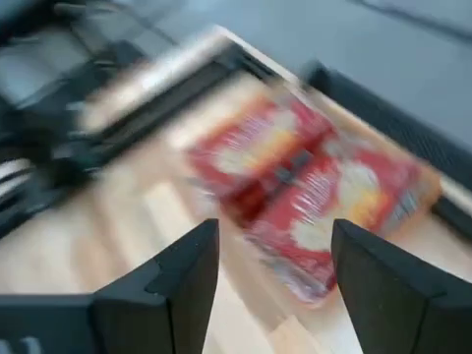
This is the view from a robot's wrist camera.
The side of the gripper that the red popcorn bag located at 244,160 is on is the left.
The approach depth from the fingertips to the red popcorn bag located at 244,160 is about 28.0 cm.
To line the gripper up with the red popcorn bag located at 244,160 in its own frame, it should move 1.2 cm left and 6.3 cm down.
